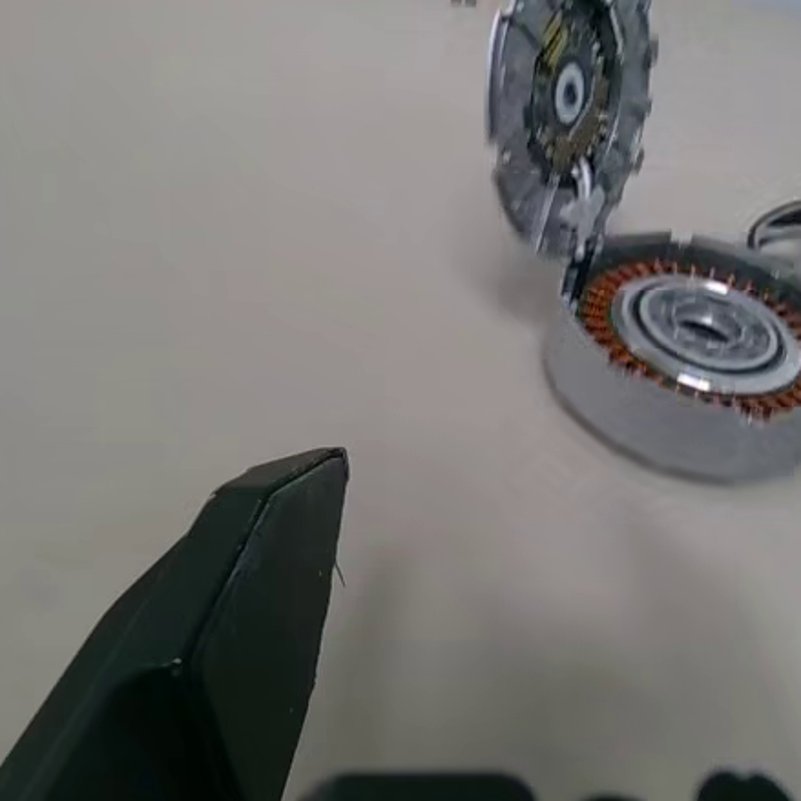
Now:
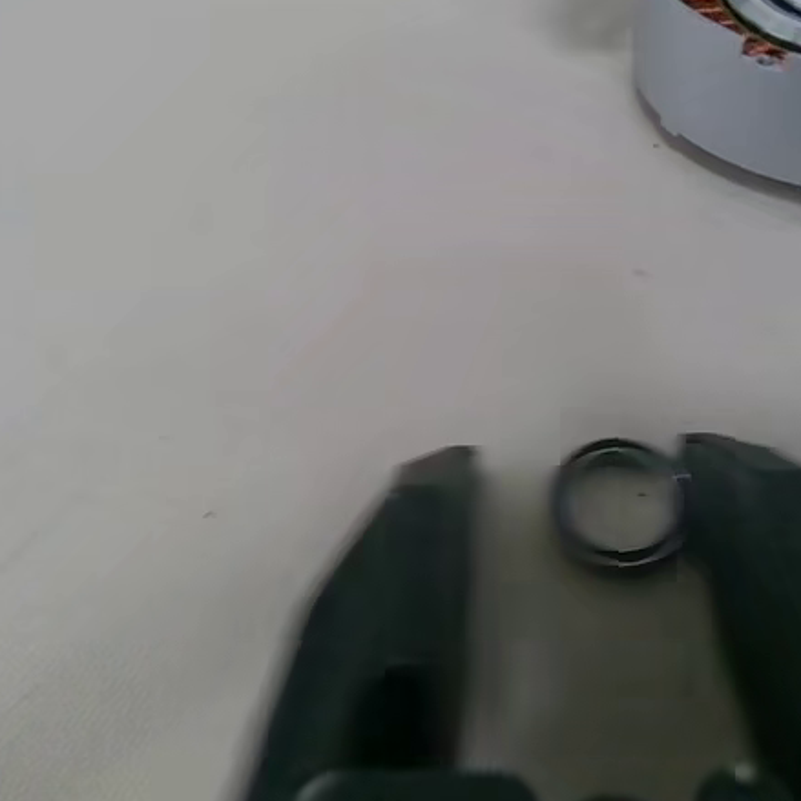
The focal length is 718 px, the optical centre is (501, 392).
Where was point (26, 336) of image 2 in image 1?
[69, 456]
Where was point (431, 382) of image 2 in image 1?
[361, 547]
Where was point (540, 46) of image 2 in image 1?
[484, 314]
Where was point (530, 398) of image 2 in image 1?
[427, 572]
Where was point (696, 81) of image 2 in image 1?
[580, 373]
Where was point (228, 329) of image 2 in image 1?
[223, 481]
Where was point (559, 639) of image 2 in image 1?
[416, 742]
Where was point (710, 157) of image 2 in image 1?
[584, 422]
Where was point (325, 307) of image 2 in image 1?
hidden
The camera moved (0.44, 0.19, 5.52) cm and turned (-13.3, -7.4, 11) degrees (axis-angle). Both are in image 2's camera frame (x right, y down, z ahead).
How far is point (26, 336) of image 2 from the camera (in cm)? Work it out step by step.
Match in image 1: (69, 456)
Lens distortion: too large to triangulate
Depth by eye: about 12.2 cm
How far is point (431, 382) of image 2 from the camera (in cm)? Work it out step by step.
Match in image 1: (361, 547)
Lens distortion: small
Corrected for the turn = (361, 547) rotated by (13.3, 7.4, -11) degrees = (473, 392)
Disparity in x = 473 - 431 = 42 px
Pixels from centre = 473 - 501 = -28 px
Depth = (focal length * move right - pixels from centre * move ahead) / disparity = (718 * 0.44 - (-28) * 5.52) / 42 = (315.92 - (-154.56)) / 42 = 470.48 / 42 = 11.2 cm
